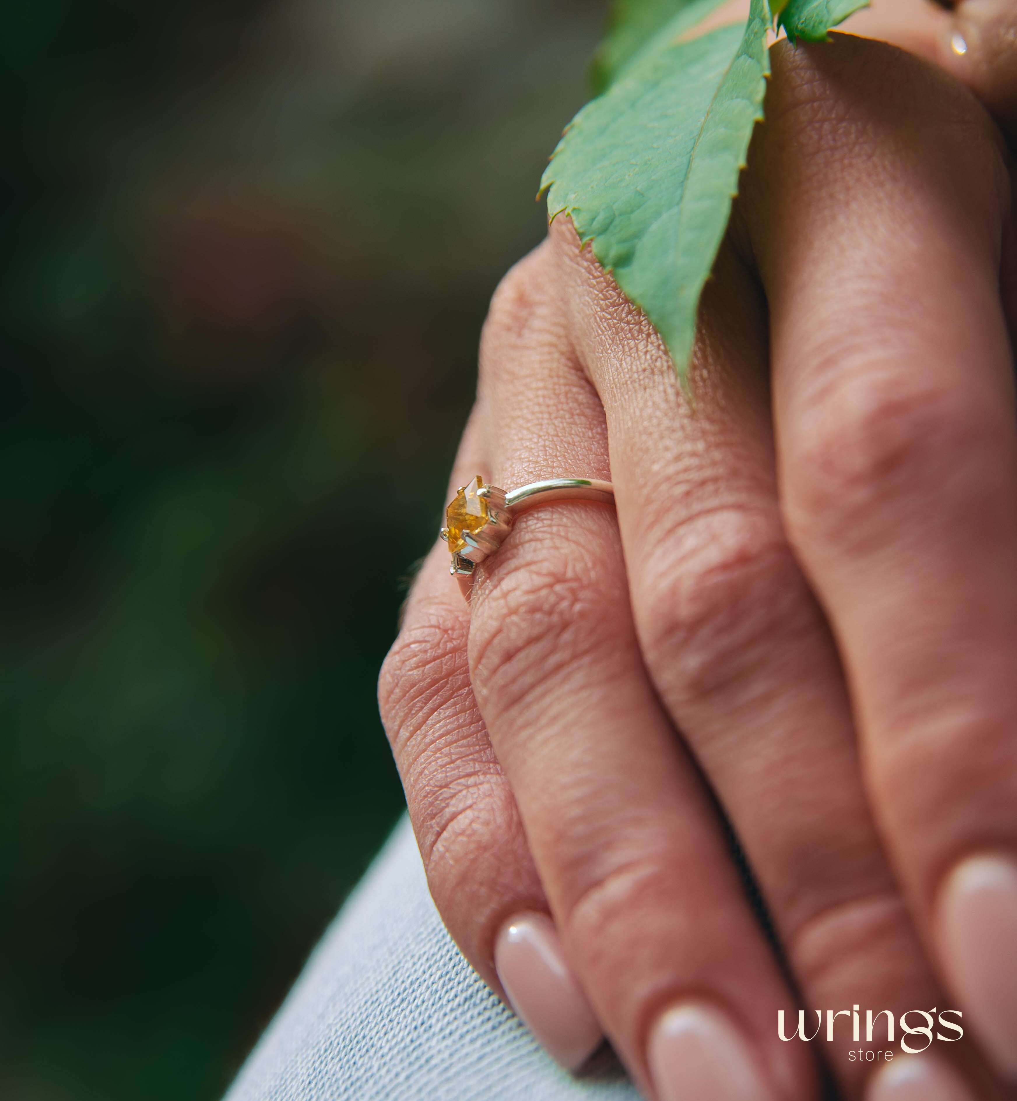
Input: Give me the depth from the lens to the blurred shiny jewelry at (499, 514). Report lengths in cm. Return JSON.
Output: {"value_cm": 13.9}
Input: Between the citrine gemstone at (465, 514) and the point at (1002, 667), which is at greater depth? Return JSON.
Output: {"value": "citrine gemstone at (465, 514)"}
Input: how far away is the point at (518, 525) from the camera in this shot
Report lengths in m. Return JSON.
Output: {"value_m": 0.140}
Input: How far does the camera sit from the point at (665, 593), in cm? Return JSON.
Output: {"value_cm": 12.0}
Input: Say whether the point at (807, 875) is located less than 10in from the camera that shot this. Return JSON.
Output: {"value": true}
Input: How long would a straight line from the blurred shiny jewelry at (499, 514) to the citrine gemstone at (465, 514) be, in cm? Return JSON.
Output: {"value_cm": 0.4}
